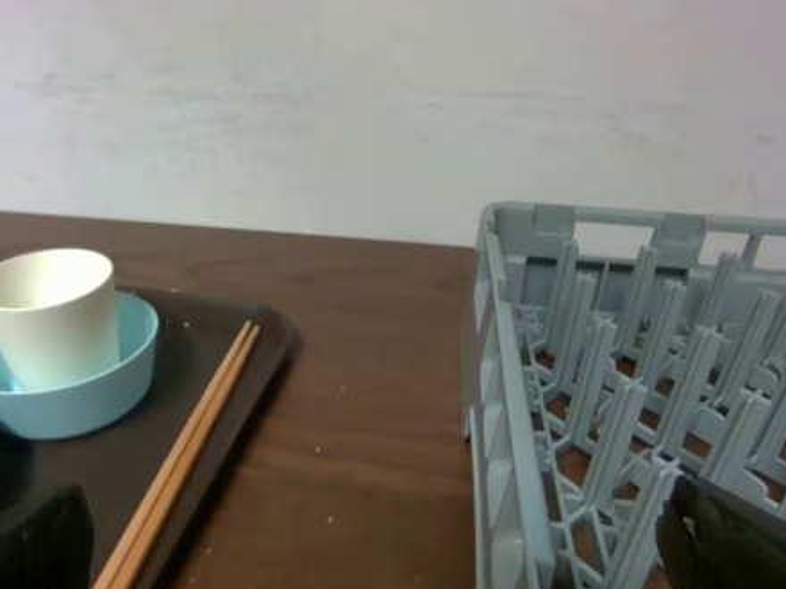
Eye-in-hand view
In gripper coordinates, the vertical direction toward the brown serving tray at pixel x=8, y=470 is down.
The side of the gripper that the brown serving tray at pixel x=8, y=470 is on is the left.
